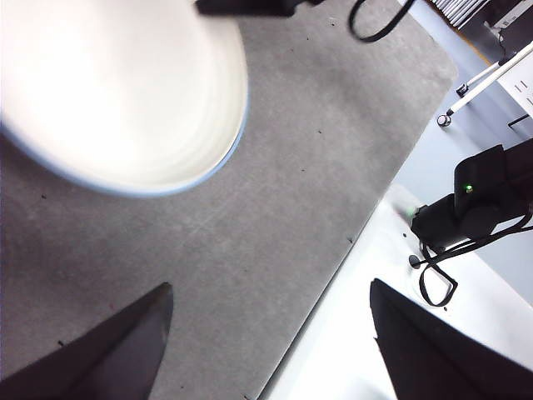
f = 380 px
The TCP must translate sideways to align with the white plate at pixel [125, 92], by 10.4 cm left.
Along the gripper's pointing direction, the white plate lies ahead of the fingertips by 17.1 cm.
Seen from the wrist camera, the white plate sits off the gripper axis vertically, at 4.9 cm up.
